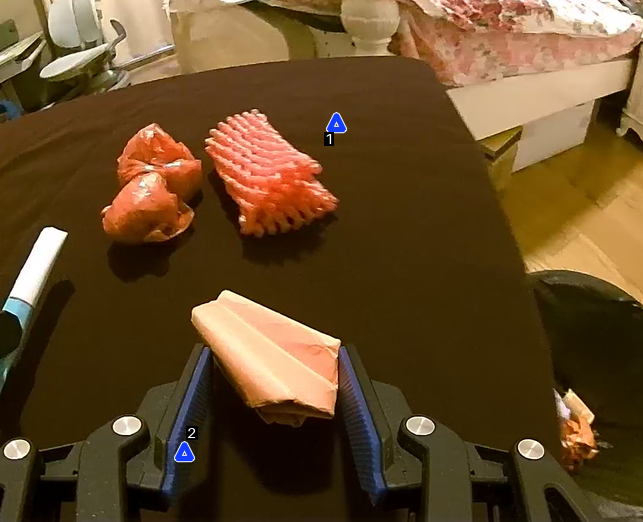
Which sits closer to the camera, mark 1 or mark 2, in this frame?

mark 2

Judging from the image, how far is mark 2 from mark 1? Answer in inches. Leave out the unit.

9.5

